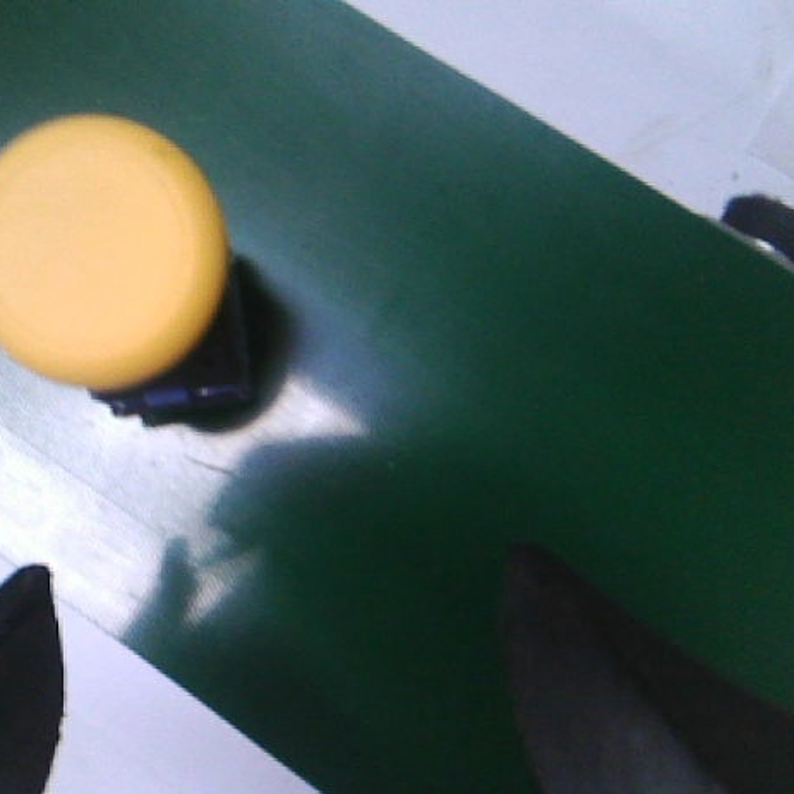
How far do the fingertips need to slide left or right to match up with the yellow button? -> left by 0.027 m
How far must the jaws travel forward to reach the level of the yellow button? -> 0.018 m
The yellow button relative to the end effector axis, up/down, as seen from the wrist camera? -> up by 0.049 m
